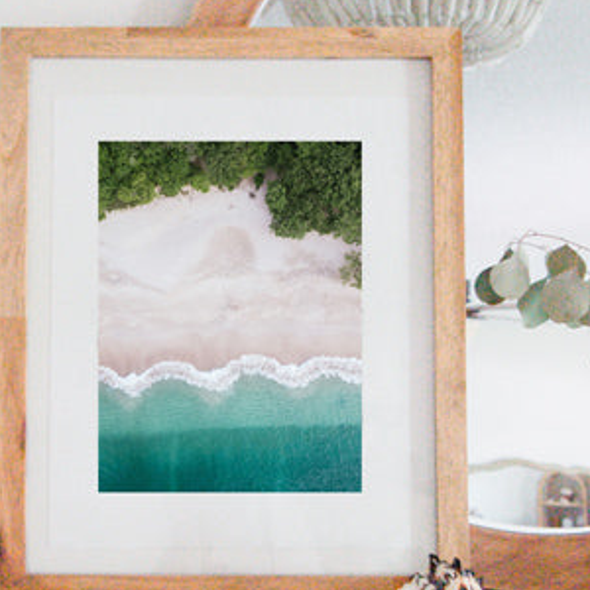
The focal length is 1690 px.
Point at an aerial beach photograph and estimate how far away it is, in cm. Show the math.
Position in the image: (231, 317)
Endpoints: (231, 144), (231, 490)
Span in the image = 490 − 144 = 346 px
True span ≈ 23.7 cm
Depth = focal length × true span / span in the image = 1690 × 23.7 / 346 = 115.8 cm
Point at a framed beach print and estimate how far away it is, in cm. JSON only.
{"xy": [229, 315], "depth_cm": 116.2}
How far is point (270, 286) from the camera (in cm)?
116.2
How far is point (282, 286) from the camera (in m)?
1.162
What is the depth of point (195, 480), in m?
1.150
